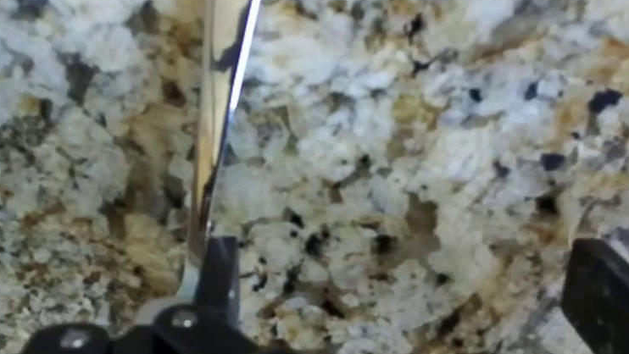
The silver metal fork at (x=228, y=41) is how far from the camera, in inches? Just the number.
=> 6.5
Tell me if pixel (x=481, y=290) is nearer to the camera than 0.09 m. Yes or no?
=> no
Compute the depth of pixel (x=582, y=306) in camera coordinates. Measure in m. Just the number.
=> 0.153
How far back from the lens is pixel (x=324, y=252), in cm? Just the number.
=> 18.3
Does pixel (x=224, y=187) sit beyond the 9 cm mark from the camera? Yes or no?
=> yes
